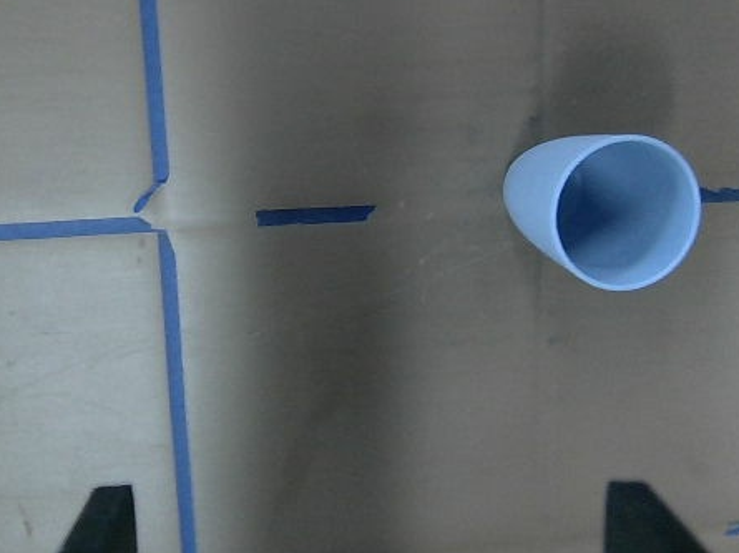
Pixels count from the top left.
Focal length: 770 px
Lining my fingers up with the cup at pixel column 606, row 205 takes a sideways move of 16.4 centimeters right.
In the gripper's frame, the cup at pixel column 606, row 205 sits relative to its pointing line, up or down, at 3.2 centimeters up.
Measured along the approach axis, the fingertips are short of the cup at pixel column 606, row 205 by 30.8 centimeters.
